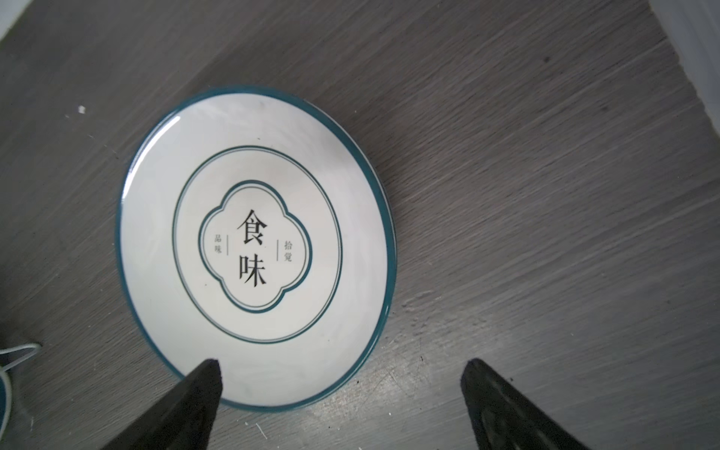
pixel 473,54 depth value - 16.7 centimeters.
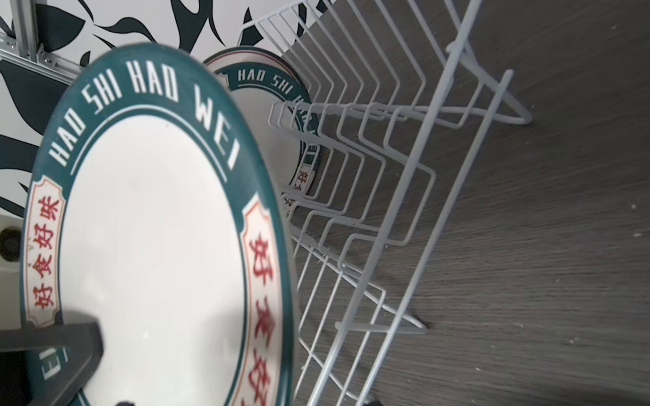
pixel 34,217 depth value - 15.5 centimeters.
